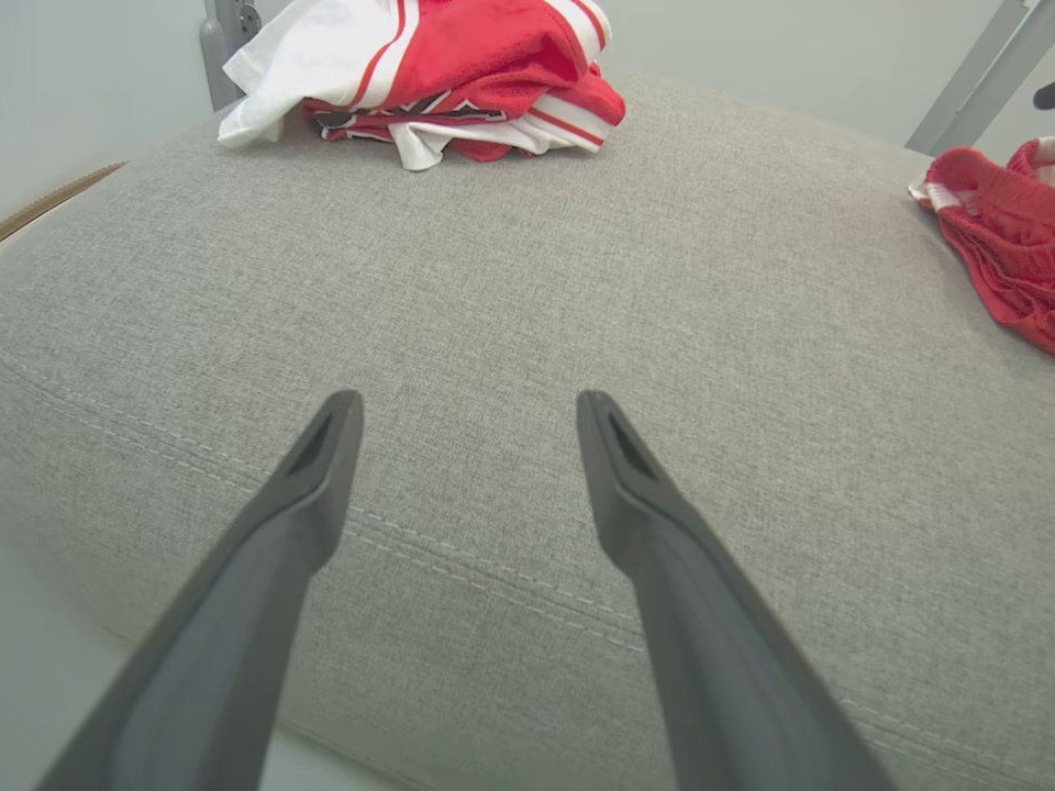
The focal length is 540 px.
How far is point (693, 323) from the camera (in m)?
0.22
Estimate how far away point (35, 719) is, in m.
0.40
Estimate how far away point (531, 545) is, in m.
0.18
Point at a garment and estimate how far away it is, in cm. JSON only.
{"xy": [421, 75], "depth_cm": 25.2}
